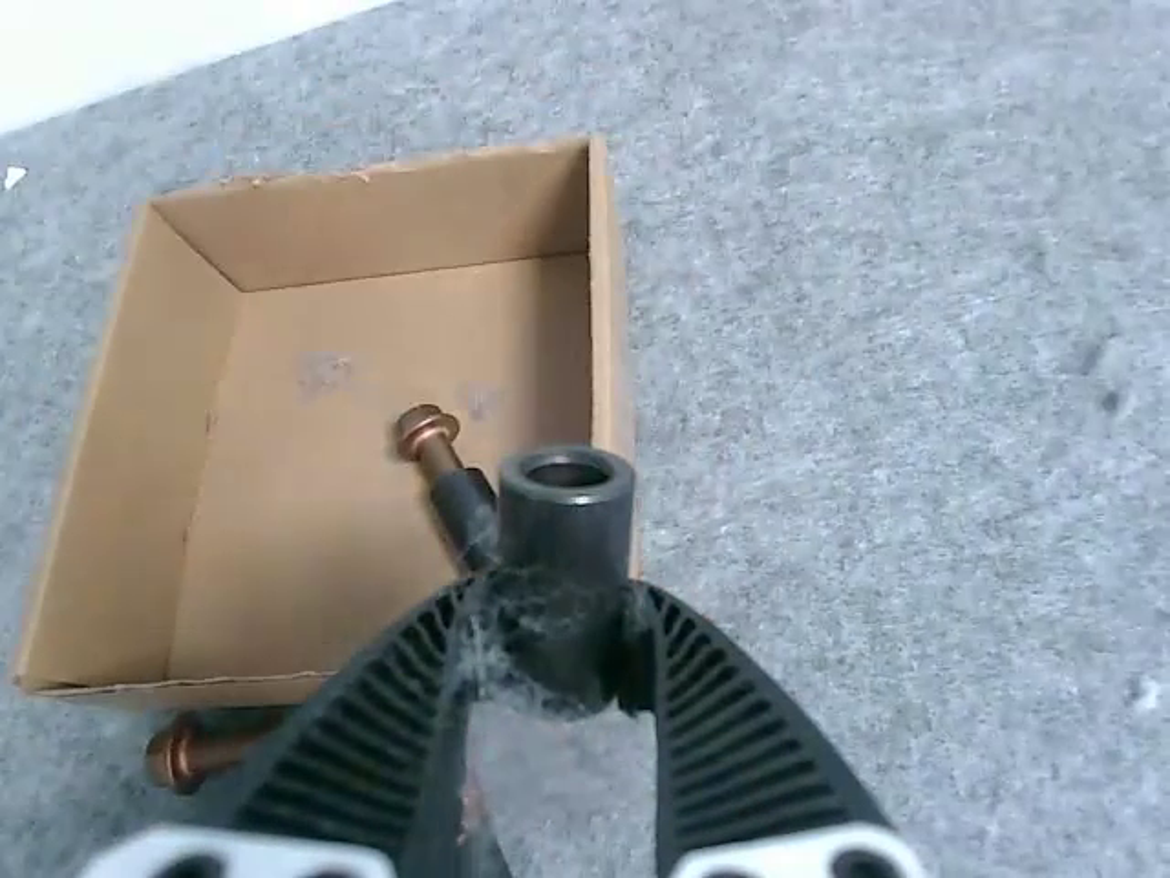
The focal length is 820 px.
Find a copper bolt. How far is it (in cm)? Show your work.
Pixel: (425, 430)
Endpoints: (413, 409), (446, 470)
Size in pixels = √((446 − 413)² + (470 − 409)²) = 69 px
Physical size ≈ 2.2 cm
Depth = focal length × physical size ÷ size in pixels = 820 × 2.2 ÷ 69 = 26.1 cm
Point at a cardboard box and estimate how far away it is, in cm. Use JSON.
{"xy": [242, 535], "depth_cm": 26.5}
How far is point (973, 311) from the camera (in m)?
0.260
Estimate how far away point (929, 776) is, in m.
0.207
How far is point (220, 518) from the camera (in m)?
0.269
